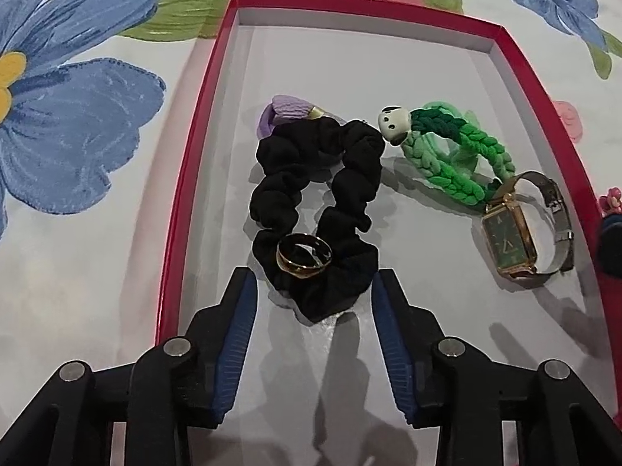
- Measured from the camera's view, what's the offset of the red-rimmed white tray at pixel (316, 444) from the black scrunchie at pixel (302, 146) in left/right, up/down and forward/back? Answer in inches.
- 0.2 inches right, 4.5 inches down, 1.8 inches back
- is the black scrunchie more than 1 inch across
Answer yes or no.
- yes
